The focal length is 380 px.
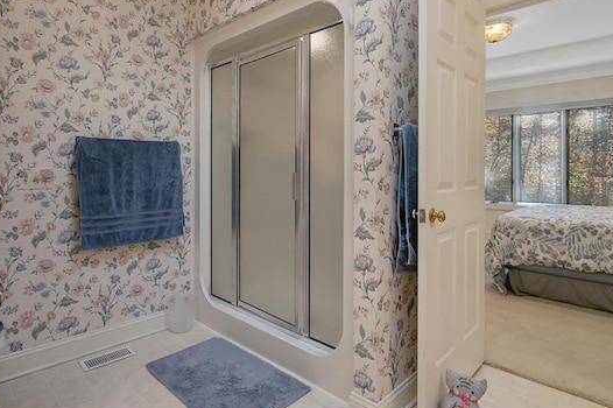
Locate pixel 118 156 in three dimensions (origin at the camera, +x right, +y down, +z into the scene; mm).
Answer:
(-1203, -303, 2381)

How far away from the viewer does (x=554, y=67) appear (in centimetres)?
498

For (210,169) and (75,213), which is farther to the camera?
(210,169)

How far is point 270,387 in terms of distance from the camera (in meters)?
2.07

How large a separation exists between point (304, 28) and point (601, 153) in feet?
15.7

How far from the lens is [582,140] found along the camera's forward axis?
5.19 metres

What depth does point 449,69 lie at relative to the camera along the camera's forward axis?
1.80m

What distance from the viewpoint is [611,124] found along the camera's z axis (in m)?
5.01

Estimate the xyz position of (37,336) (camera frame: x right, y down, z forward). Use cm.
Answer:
(-156, 76, 219)

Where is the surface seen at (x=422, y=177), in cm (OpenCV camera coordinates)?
(48, -11, 163)

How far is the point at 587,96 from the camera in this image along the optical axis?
16.6 feet

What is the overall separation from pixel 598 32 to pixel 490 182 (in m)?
2.32

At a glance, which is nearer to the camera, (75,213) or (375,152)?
(375,152)

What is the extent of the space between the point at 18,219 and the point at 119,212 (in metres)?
0.53

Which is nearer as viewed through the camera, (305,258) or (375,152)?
(375,152)

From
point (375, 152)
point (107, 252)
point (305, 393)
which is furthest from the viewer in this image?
point (107, 252)

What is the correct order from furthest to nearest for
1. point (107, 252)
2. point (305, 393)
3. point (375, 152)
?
point (107, 252) → point (305, 393) → point (375, 152)

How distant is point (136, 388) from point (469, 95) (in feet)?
7.60

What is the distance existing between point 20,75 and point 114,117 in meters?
0.54

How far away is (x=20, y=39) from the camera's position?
200 cm

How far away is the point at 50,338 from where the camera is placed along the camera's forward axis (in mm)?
2236

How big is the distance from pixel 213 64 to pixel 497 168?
4724mm

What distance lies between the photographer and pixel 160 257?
8.94 feet
